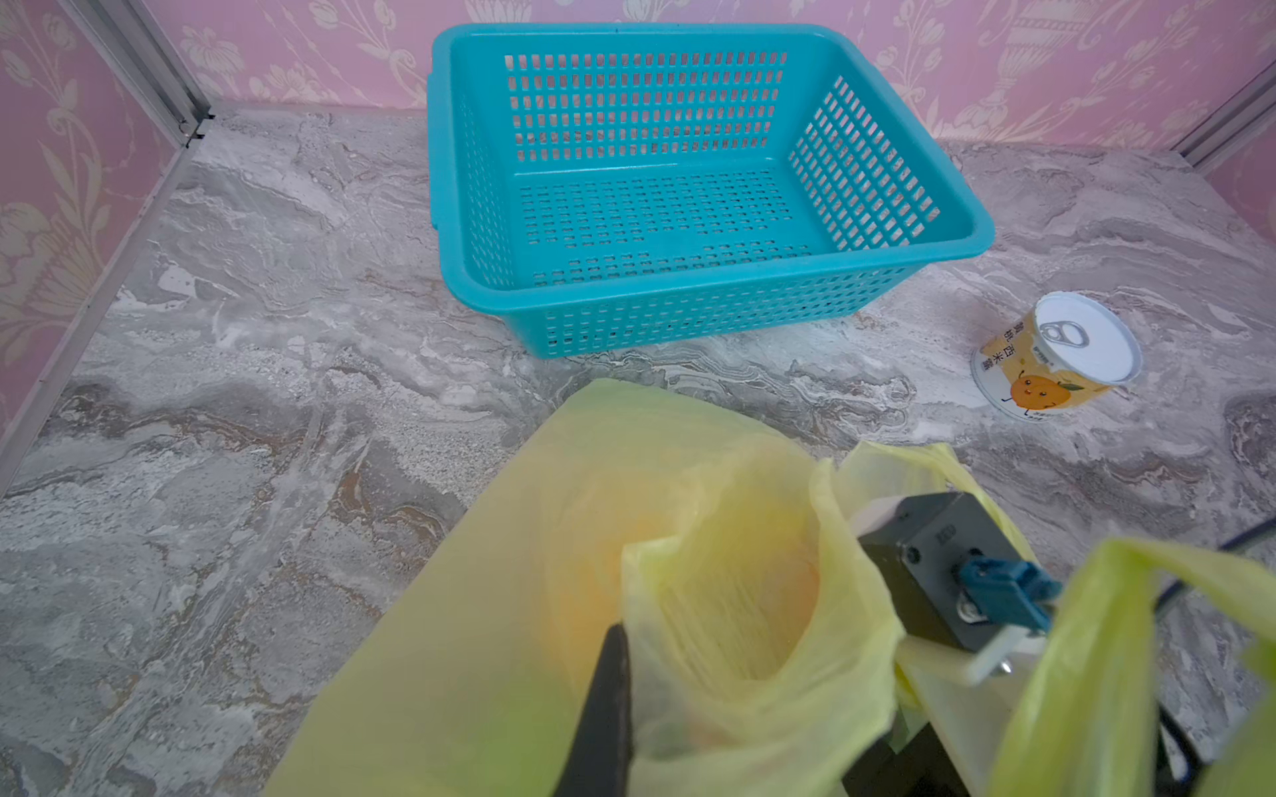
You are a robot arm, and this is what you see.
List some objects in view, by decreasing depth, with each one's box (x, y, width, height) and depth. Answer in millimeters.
blue plastic basket: [428, 25, 566, 332]; 425 mm
yellow tin can: [971, 292, 171, 130]; 314 mm

